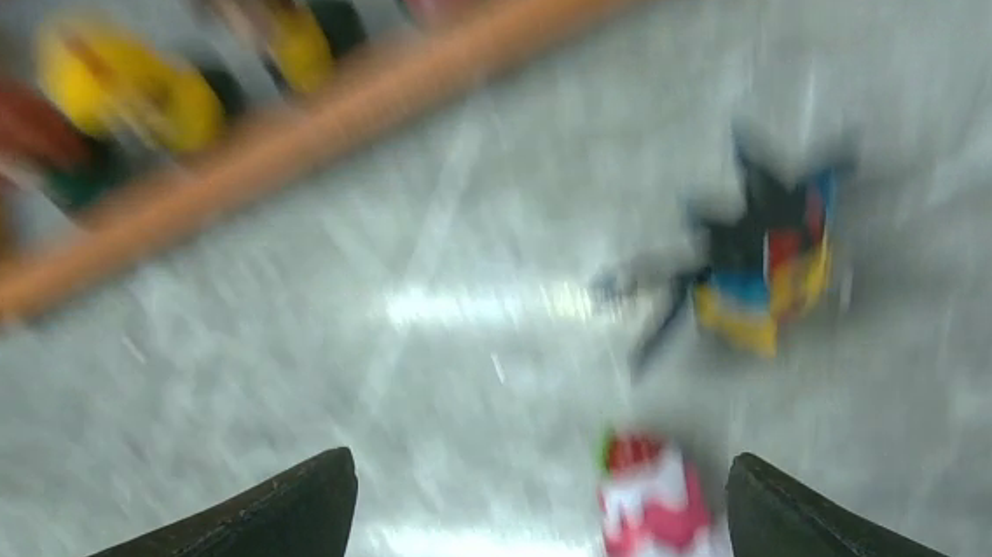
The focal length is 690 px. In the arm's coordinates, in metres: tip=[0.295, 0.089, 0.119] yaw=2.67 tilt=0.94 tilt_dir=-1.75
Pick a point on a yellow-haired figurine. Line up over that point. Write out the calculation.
Yellow-haired figurine: pixel (117, 88)
Where the gripper would land: (640, 440)
Error right in the picture ~ -0.177 m
Error up in the picture ~ 0.125 m
Picture right, in the arm's axes = (cos(yaw), sin(yaw)) = (cos(2.67), sin(2.67)) = (-0.891, 0.454)
Picture up, in the arm's axes = (-sin(yaw), cos(yaw)) = (-0.454, -0.891)
Move = error right * picture right + error up * picture up = -0.177 * (-0.891, 0.454) + 0.125 * (-0.454, -0.891) = (0.101, -0.192) m
Goal = tip + move = (0.295, 0.089) + (0.101, -0.192) = (0.396, -0.103) m
Distance to move = sqrt(0.101**2 + (-0.192)**2) = 0.217 m
Lined up before the move (within 0.02 m)? 0.217 >= 0.02, so no
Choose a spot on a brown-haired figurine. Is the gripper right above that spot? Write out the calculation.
Brown-haired figurine: pixel (299, 37)
Where the gripper would land: (640, 440)
Error right in the picture ~ -0.126 m
Error up in the picture ~ 0.149 m
Picture right, in the arm's axes = (cos(yaw), sin(yaw)) = (cos(2.67), sin(2.67)) = (-0.891, 0.454)
Picture up, in the arm's axes = (-sin(yaw), cos(yaw)) = (-0.454, -0.891)
Move = error right * picture right + error up * picture up = -0.126 * (-0.891, 0.454) + 0.149 * (-0.454, -0.891) = (0.045, -0.190) m
Goal = tip + move = (0.295, 0.089) + (0.045, -0.190) = (0.340, -0.101) m
Distance to move = sqrt(0.045**2 + (-0.190)**2) = 0.195 m
Lined up (within 0.02 m)? 0.195 >= 0.02, so no
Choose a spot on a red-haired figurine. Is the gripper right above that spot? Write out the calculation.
Red-haired figurine: pixel (35, 151)
Where the gripper would land: (640, 440)
Error right in the picture ~ -0.246 m
Error up in the picture ~ 0.116 m
Picture right, in the arm's axes = (cos(yaw), sin(yaw)) = (cos(2.67), sin(2.67)) = (-0.891, 0.454)
Picture up, in the arm's axes = (-sin(yaw), cos(yaw)) = (-0.454, -0.891)
Move = error right * picture right + error up * picture up = -0.246 * (-0.891, 0.454) + 0.116 * (-0.454, -0.891) = (0.167, -0.215) m
Goal = tip + move = (0.295, 0.089) + (0.167, -0.215) = (0.462, -0.126) m
Distance to move = sqrt(0.167**2 + (-0.215)**2) = 0.272 m
Lined up (within 0.02 m)? 0.272 >= 0.02, so no
